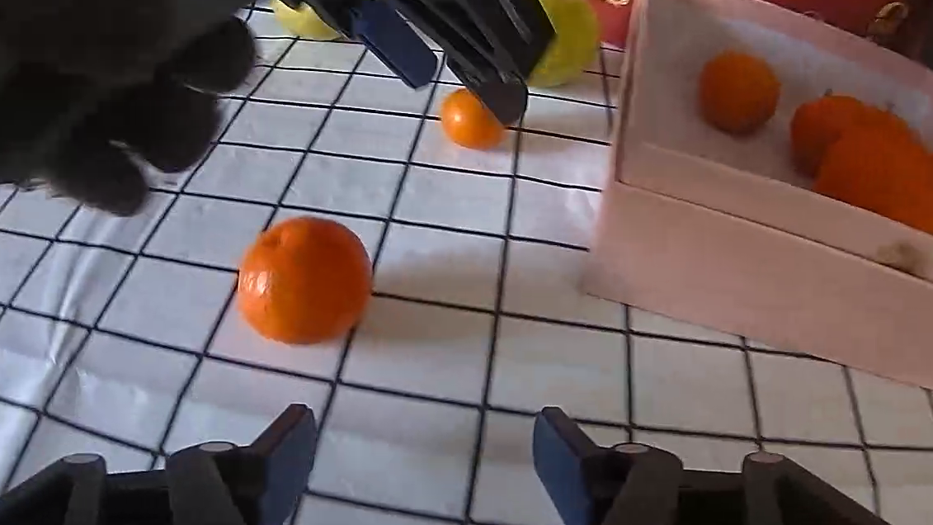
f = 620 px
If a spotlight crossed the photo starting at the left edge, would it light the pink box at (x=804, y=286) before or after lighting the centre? After
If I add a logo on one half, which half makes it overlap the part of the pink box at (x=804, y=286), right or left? Right
